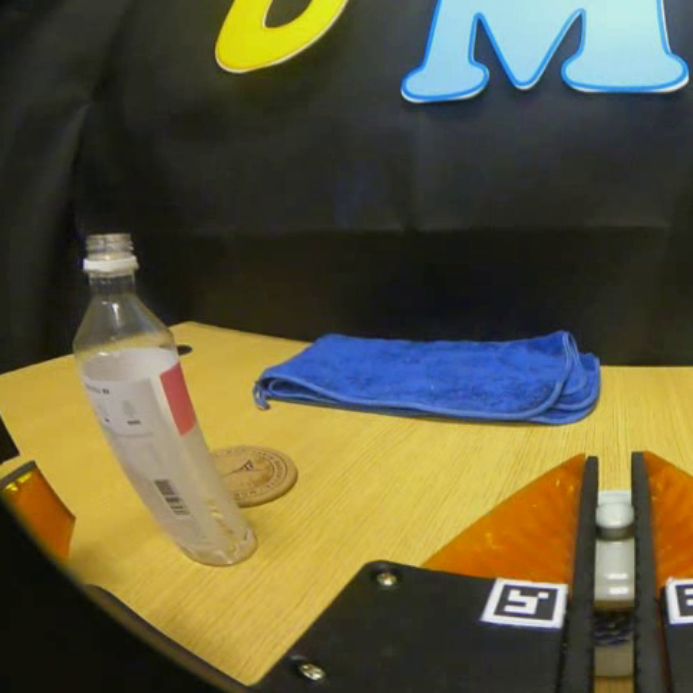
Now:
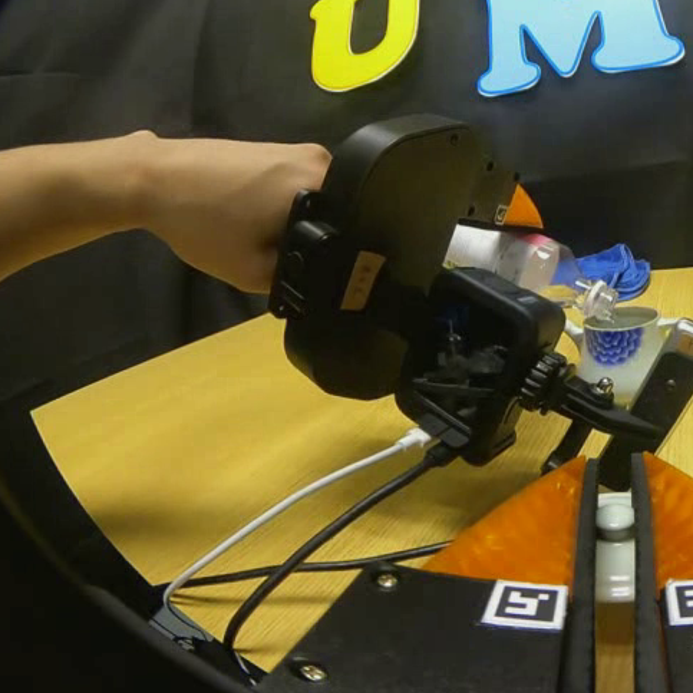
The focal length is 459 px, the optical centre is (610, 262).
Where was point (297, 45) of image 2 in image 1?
[214, 10]
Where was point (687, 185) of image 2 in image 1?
[663, 261]
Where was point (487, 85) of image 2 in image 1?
[414, 86]
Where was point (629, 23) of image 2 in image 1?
[620, 31]
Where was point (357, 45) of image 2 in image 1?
[274, 16]
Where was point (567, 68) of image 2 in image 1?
[526, 77]
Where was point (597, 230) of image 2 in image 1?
[531, 308]
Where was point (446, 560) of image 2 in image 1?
on the gripper
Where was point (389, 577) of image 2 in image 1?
on the gripper
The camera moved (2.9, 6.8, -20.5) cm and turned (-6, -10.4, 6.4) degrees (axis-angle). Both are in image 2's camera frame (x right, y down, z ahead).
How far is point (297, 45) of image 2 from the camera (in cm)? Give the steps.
Same point in image 1: (214, 10)
Lens distortion: too large to triangulate
Depth ~ 68.7 cm
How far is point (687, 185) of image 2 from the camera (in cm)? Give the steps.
Same point in image 1: (663, 261)
Lens distortion: too large to triangulate
Depth ~ 72.0 cm
